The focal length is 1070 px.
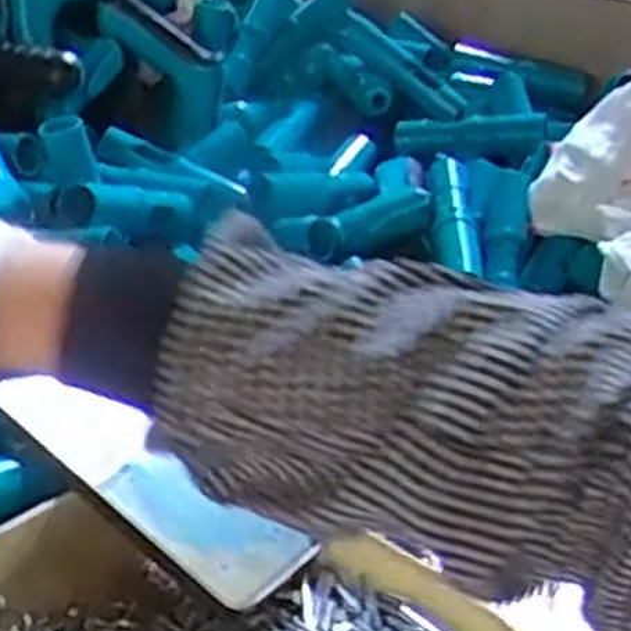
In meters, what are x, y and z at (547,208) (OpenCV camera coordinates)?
(0.161, -0.074, 0.749)

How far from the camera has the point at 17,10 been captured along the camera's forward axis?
32.42 inches

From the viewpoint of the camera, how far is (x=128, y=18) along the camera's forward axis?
859 millimetres

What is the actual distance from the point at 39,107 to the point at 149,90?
0.103 m

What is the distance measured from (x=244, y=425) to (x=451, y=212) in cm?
42.7

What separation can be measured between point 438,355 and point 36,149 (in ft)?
1.618

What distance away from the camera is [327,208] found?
2.611 feet

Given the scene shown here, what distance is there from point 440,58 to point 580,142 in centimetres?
24.2

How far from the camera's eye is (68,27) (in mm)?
840

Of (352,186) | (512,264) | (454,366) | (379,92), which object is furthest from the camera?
(379,92)

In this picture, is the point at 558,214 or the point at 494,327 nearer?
the point at 494,327

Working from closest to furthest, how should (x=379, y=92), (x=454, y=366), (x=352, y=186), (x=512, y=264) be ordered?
(x=454, y=366) < (x=512, y=264) < (x=352, y=186) < (x=379, y=92)

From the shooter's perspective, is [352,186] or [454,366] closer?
[454,366]

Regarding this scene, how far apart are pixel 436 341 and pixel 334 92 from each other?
634 millimetres

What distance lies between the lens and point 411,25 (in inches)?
38.84

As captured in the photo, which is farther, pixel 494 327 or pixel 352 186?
pixel 352 186

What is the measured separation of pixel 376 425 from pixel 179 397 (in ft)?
0.214

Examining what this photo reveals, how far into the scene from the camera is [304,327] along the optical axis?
354mm

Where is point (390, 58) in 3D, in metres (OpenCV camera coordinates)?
(0.064, -0.219, 0.932)

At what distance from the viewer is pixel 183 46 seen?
879mm

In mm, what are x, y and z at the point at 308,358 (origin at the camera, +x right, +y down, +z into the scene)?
(-2, 14, 351)

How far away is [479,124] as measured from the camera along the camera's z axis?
0.869 m

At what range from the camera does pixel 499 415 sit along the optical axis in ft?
1.120
